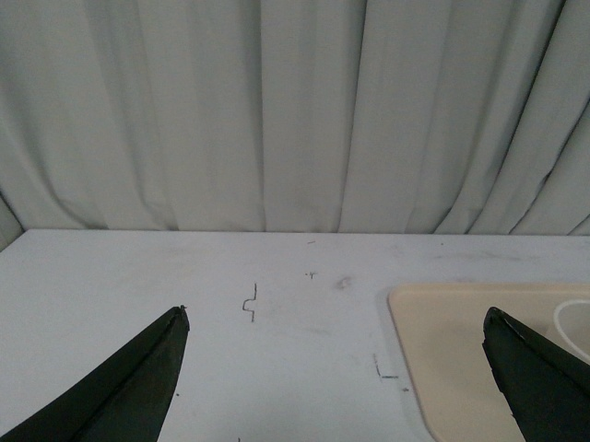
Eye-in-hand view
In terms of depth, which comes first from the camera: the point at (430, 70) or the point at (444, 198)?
The point at (430, 70) is nearer.
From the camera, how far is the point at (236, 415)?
341 millimetres from the camera.
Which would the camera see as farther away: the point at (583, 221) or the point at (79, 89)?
The point at (583, 221), it's more distant.
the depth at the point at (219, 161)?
Roughly 520 millimetres from the viewpoint.
